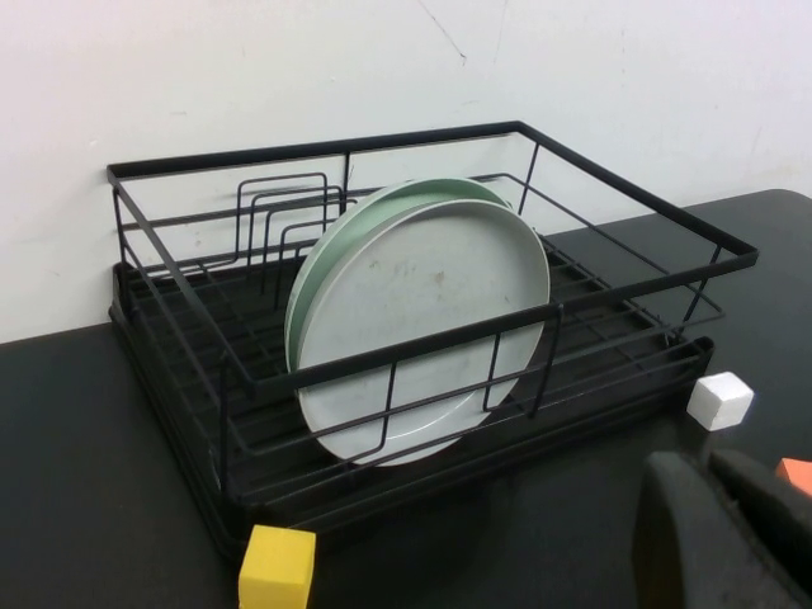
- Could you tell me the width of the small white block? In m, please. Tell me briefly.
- About 0.044m across.
